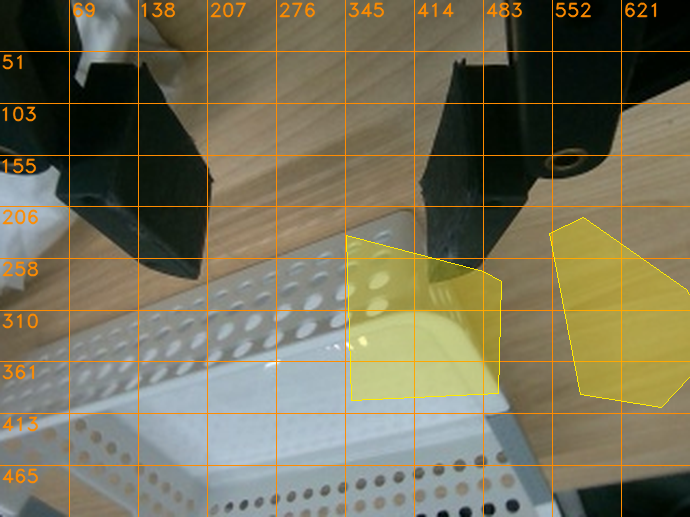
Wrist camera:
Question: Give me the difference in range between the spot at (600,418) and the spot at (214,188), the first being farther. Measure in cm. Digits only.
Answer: 8.3

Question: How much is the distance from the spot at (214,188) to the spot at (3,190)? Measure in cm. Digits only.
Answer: 8.3

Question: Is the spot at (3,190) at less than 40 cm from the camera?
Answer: yes

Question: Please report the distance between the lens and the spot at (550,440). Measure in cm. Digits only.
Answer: 33.1

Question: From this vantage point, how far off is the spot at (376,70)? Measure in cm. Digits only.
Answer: 18.8

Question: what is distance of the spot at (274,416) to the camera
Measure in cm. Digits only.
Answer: 33.6

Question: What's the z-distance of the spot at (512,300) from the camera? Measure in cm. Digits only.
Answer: 25.4

